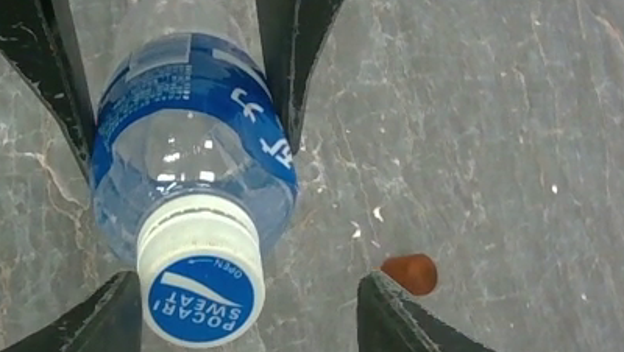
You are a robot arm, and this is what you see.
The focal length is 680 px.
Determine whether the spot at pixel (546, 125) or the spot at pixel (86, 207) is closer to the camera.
The spot at pixel (86, 207).
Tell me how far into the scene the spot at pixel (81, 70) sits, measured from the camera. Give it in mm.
About 208 mm.
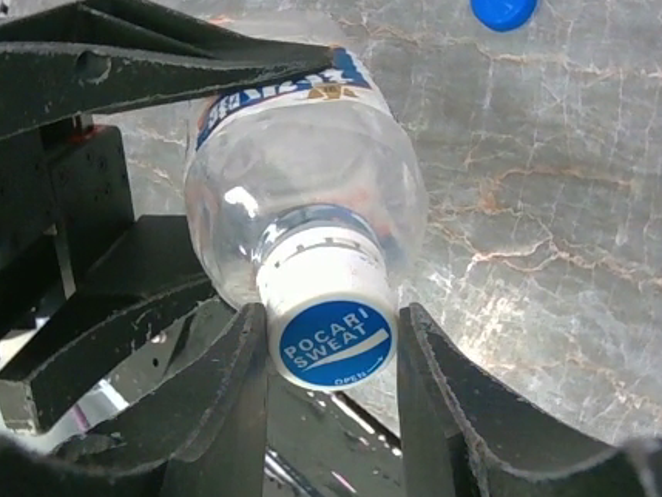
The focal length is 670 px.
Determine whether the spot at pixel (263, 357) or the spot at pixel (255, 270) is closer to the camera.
The spot at pixel (263, 357).
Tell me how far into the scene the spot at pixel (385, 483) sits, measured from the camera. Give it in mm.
About 367 mm.
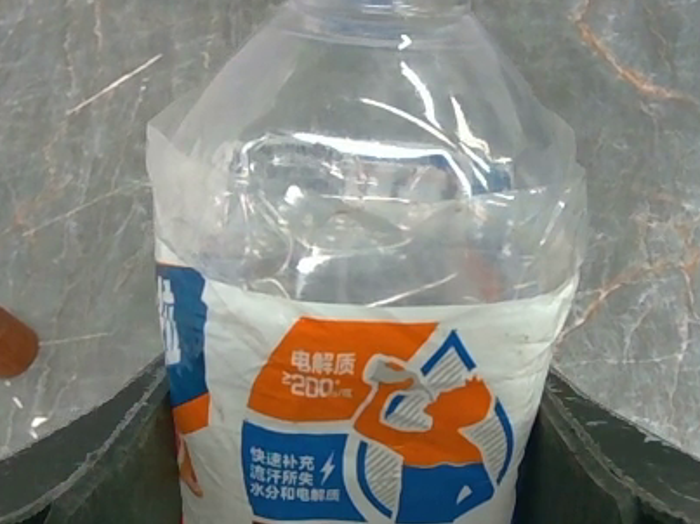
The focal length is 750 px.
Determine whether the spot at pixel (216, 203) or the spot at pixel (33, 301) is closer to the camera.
The spot at pixel (216, 203).
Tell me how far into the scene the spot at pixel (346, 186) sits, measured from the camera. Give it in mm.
About 88 mm.
